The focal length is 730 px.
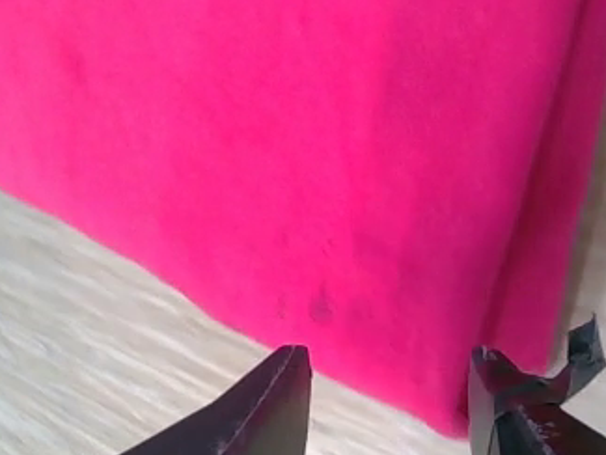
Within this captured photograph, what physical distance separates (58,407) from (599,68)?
0.303 m

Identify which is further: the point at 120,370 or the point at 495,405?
the point at 120,370

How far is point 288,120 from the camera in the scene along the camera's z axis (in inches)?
7.73

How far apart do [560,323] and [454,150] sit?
0.054m

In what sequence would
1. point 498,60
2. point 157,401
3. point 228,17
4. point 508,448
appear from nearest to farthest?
1. point 508,448
2. point 498,60
3. point 228,17
4. point 157,401

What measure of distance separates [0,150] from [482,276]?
0.650 ft

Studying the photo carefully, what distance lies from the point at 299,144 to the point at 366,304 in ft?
0.149

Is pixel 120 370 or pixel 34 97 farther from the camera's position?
pixel 120 370

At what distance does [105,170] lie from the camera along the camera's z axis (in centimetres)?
25.0

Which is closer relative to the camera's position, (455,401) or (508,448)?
(508,448)

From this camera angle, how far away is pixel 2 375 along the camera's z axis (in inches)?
15.56

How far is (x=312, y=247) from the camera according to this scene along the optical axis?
0.644 feet

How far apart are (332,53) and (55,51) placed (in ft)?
0.376

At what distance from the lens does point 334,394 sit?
0.785 ft

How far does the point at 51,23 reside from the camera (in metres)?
0.255

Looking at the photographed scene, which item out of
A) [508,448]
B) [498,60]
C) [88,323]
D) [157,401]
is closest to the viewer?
[508,448]

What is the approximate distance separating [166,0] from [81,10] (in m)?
0.040

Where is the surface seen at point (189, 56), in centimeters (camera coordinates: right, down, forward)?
(-3.2, -4.8, 21.7)

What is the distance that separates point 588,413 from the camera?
7.06 inches

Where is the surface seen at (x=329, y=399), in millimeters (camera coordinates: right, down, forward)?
(9, 57, 241)

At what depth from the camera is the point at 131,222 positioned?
24.7 centimetres

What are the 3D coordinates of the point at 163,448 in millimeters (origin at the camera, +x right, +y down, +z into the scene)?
(-17, 27, 90)

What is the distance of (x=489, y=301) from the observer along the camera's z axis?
16.6 centimetres
